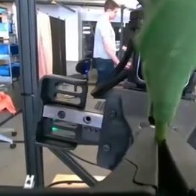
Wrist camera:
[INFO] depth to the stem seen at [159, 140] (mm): 88
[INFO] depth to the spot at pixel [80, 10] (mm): 5716
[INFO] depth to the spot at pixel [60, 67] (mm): 5484
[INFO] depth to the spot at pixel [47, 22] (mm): 4942
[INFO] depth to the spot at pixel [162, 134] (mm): 90
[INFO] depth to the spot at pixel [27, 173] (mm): 699
